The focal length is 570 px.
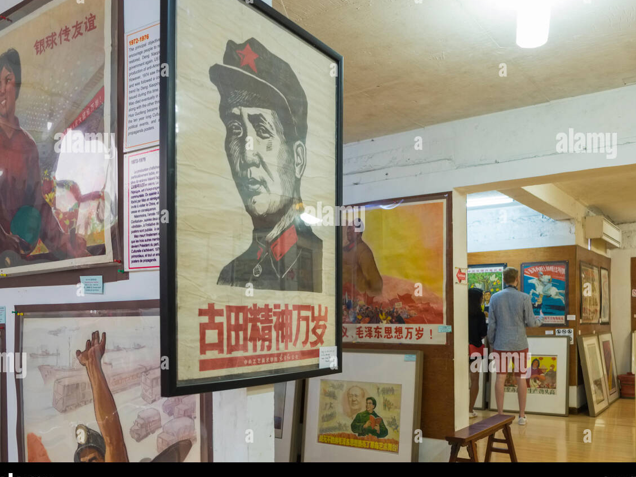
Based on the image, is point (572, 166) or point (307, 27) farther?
point (572, 166)

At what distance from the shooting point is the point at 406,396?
4894 mm

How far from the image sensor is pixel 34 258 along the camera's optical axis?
2.09m

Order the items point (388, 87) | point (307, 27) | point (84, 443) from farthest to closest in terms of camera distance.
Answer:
point (388, 87) → point (307, 27) → point (84, 443)

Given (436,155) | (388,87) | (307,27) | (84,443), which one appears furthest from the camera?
(436,155)

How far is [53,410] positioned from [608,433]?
20.8 feet

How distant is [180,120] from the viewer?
1.54 meters

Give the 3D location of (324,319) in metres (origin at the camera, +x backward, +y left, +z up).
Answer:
(-2.03, -0.02, -0.29)

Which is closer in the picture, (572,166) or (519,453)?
(572,166)

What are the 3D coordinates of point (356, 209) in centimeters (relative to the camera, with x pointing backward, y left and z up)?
(-569, -38, 29)

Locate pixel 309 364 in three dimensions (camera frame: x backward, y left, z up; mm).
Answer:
(-1932, 28, -424)

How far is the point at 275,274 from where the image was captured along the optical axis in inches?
72.0

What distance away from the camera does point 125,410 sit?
1753mm

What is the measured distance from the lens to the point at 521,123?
186 inches

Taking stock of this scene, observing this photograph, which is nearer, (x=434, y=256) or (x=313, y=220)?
(x=313, y=220)

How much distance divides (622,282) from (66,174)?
10.3 metres

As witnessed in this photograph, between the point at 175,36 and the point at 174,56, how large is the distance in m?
0.06

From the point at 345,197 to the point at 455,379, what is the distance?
7.00 ft

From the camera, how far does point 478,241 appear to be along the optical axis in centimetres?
894

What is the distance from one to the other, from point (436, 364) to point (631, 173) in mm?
3726

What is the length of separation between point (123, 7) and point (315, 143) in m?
0.76

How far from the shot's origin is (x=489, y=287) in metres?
8.73

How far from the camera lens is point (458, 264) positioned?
507 centimetres
